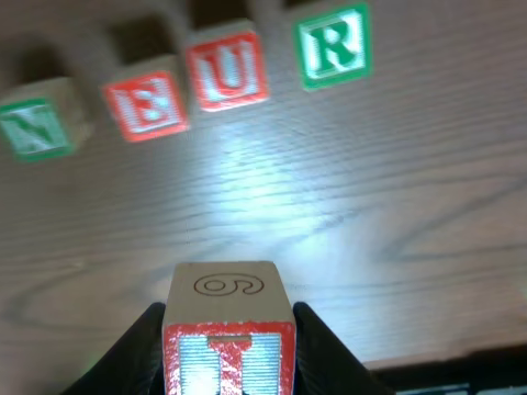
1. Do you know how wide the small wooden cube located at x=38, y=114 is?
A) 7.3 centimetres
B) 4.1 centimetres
B)
